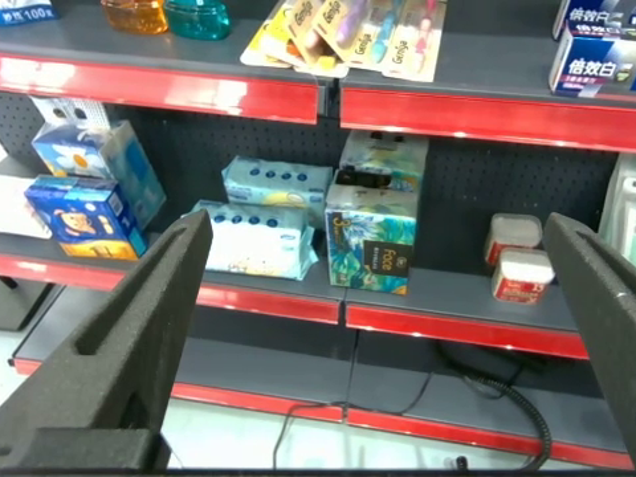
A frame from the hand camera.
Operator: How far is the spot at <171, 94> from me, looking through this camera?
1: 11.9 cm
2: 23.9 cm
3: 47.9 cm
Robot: 3
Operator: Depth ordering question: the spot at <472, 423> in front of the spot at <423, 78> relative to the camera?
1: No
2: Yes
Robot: 1
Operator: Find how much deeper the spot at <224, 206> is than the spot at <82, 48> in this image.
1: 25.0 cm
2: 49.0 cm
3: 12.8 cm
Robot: 1
